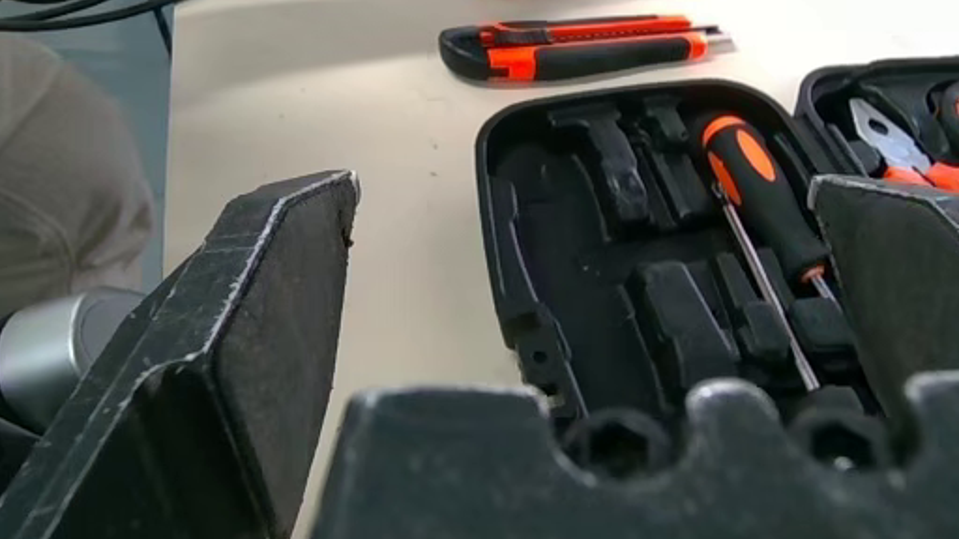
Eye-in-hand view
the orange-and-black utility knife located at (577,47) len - 15.4cm
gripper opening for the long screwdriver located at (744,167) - 2.1cm
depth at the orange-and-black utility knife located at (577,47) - 37.2cm
